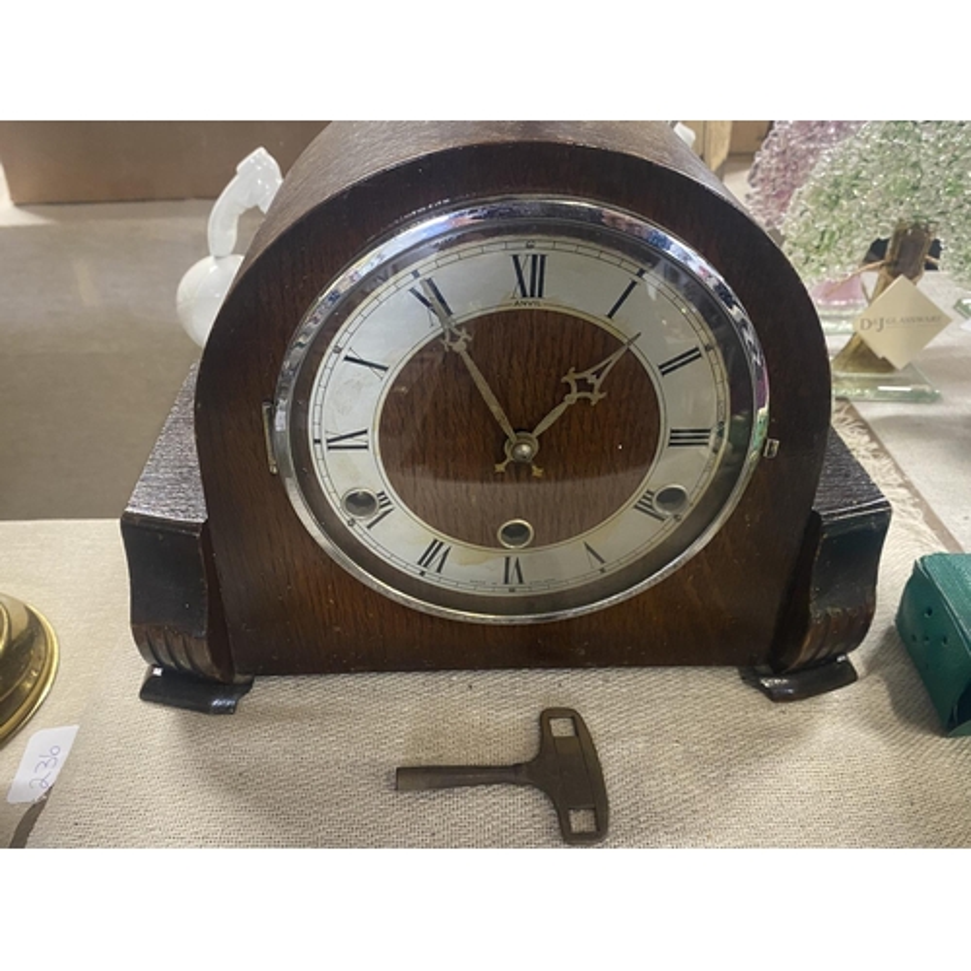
[INFO] max dimension of the clock key: 7.4 centimeters
[INFO] width across the clock key: 4.7 centimeters
[INFO] true width of the clock dial: 16.6 centimeters
[INFO] true width of the paper price tag located at (900, 323): 4.1 centimeters
[INFO] the clock foot located at (191, 692) z-depth: 54.0 centimeters
[INFO] the clock key depth from viewpoint: 51.3 centimeters
